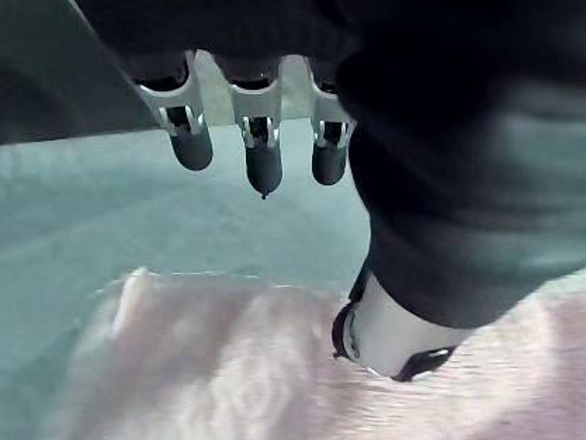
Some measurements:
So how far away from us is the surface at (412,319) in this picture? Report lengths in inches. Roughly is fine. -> 4 inches.
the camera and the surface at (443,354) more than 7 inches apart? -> No.
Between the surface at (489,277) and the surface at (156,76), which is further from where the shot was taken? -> The surface at (156,76).
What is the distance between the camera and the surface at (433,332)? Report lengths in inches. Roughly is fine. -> 4 inches.
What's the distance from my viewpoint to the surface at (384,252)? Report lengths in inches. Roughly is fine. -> 3 inches.
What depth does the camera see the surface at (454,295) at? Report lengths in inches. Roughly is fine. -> 3 inches.
